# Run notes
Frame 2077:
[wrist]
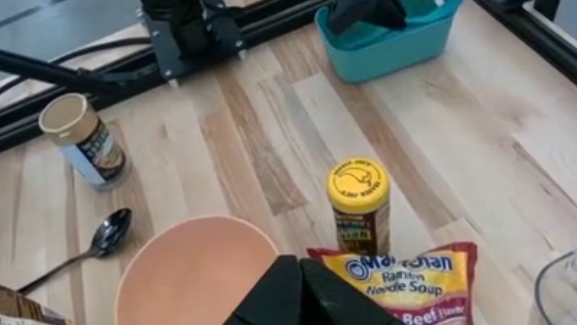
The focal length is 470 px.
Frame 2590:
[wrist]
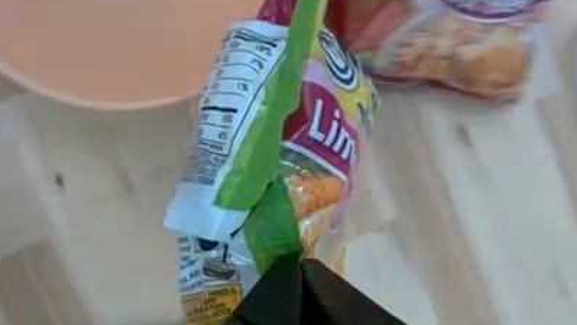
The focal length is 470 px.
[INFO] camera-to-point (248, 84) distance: 117 mm.
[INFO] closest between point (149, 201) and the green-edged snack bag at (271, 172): The green-edged snack bag at (271, 172).
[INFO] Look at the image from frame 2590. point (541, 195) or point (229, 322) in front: Point (229, 322).
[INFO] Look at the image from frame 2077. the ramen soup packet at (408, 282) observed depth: 365 mm.
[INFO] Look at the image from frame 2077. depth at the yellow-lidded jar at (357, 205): 368 mm.
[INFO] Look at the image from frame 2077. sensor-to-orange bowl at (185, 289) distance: 439 mm.
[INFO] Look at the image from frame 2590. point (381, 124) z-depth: 280 mm.
